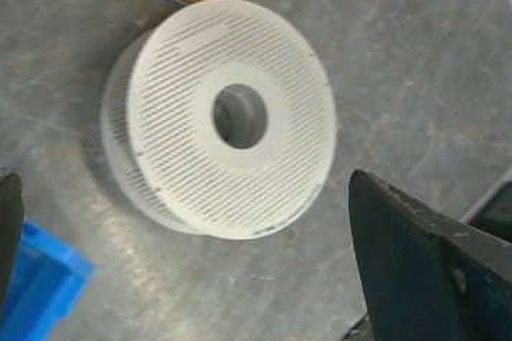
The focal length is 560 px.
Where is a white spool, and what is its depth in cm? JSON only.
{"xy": [204, 116], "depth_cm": 44.7}
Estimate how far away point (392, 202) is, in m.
0.117
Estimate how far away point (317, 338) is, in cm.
54.9
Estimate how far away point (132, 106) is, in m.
0.421
